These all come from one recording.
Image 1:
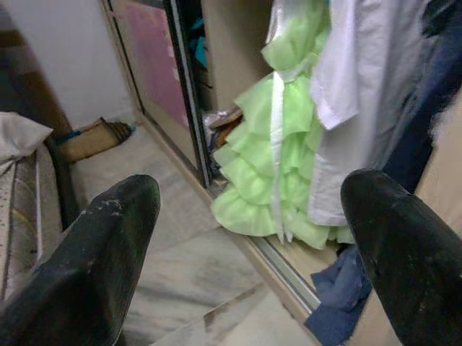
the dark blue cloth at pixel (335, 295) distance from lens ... 27.6 inches.
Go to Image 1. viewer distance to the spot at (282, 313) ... 32.7 inches.
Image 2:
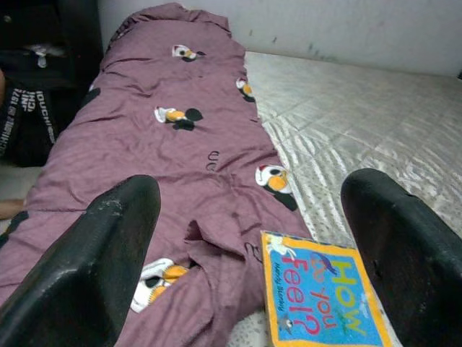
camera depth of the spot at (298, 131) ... 33.0 inches.
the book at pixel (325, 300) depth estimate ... 16.3 inches.
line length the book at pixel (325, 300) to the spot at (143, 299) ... 9.7 inches.
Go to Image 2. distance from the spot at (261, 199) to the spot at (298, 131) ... 14.0 inches.
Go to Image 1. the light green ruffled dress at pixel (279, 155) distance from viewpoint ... 27.2 inches.
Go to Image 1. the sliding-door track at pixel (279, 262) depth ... 34.1 inches.
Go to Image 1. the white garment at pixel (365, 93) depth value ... 18.1 inches.
